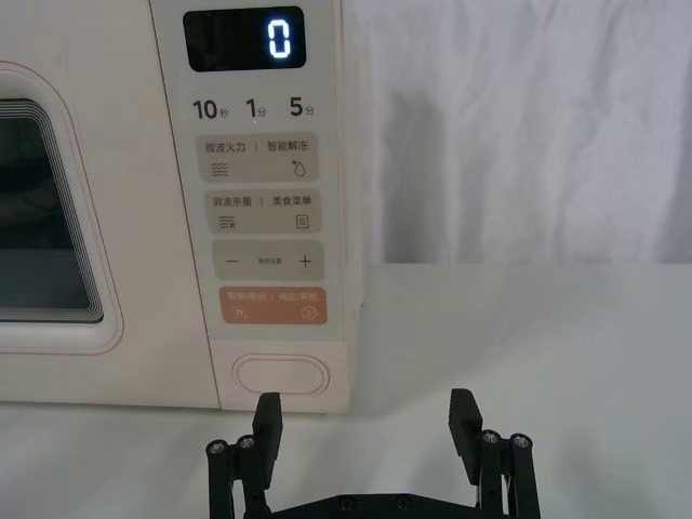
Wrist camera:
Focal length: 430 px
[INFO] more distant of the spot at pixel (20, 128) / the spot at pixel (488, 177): the spot at pixel (488, 177)
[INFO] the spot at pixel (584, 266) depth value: 19.1 inches
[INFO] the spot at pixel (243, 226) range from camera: 8.5 inches
